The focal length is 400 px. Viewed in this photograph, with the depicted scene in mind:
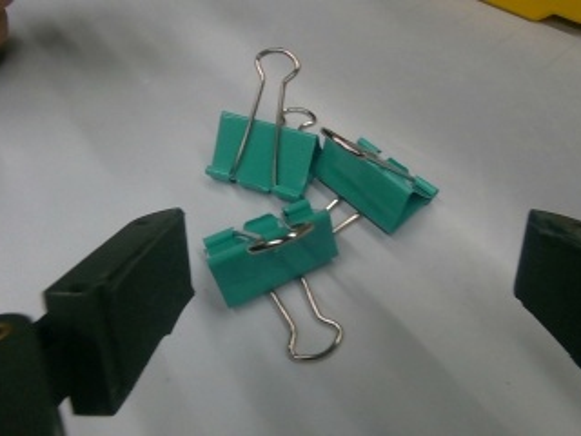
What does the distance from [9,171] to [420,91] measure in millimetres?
194

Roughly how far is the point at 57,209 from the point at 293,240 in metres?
0.102

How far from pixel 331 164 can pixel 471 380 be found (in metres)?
0.089

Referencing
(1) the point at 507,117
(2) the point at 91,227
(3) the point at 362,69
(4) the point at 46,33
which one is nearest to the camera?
(2) the point at 91,227

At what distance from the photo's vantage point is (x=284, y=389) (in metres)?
0.118

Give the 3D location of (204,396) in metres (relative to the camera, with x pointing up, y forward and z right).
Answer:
(-0.053, 0.119, -0.025)

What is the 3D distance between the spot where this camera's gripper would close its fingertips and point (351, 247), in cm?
3.4

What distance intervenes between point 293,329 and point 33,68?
0.210 metres

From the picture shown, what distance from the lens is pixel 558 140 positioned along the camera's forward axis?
17.0 centimetres

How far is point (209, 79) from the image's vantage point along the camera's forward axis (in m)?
0.213

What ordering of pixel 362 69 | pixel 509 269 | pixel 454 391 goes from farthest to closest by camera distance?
pixel 362 69 → pixel 509 269 → pixel 454 391

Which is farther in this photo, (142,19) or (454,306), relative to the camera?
(142,19)

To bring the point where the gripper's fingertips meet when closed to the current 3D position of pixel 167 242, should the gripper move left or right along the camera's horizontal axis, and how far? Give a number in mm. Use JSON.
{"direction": "left", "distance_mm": 43}

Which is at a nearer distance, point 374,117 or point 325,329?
point 325,329

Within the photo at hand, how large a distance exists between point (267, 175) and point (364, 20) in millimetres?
143

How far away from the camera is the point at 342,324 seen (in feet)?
0.421

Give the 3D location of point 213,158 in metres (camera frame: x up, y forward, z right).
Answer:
(0.024, 0.166, -0.031)

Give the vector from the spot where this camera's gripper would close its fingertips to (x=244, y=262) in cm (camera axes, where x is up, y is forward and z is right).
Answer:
(-0.8, 1.7, -3.2)

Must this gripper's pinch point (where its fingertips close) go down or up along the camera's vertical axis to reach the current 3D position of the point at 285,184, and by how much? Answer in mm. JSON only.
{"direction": "up", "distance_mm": 20}

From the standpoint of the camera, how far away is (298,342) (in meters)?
0.126

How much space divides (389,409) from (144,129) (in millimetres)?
159

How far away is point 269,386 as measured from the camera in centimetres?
11.9

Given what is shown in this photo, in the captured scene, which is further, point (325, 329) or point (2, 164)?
point (2, 164)

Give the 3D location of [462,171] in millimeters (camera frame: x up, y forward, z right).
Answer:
(20, 163, 73)

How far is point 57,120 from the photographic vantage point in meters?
0.199

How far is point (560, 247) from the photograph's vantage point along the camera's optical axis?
0.079 metres

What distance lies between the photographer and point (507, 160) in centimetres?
16.5
